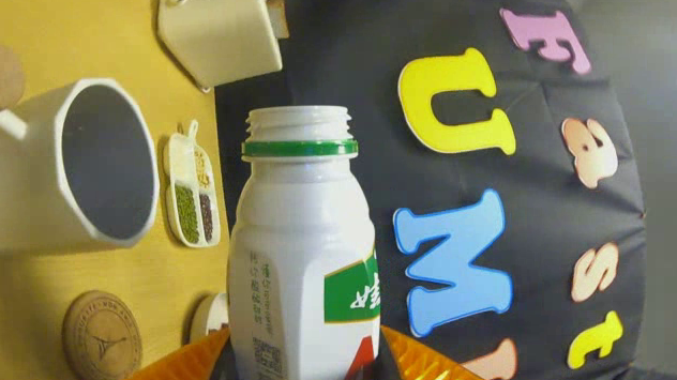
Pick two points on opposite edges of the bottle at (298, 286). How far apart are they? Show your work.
Actual span ≈ 4.8 cm
Endpoints: (228, 286), (379, 286)
Apparent span = 379 − 228 = 151 px
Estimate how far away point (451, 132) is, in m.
0.815
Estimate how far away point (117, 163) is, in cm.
14.3
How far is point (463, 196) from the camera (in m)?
0.797
